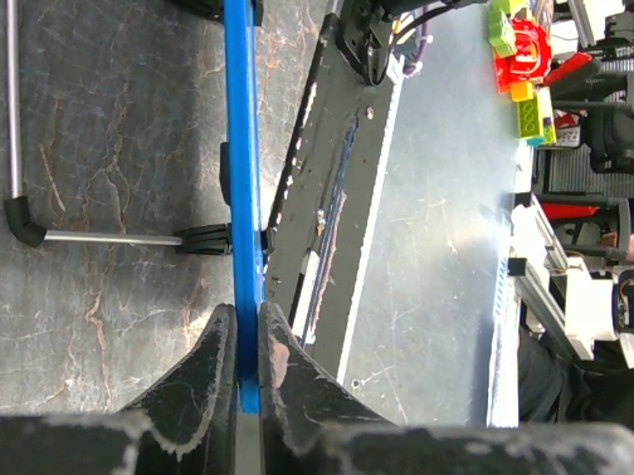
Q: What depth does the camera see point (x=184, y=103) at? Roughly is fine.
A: About 33 cm
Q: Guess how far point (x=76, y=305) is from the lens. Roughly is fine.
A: About 26 cm
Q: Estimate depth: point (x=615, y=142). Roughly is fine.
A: About 359 cm
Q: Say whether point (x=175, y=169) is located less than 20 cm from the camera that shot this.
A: No
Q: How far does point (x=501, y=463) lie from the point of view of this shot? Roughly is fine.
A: About 4 cm
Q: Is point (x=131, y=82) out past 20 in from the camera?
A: No
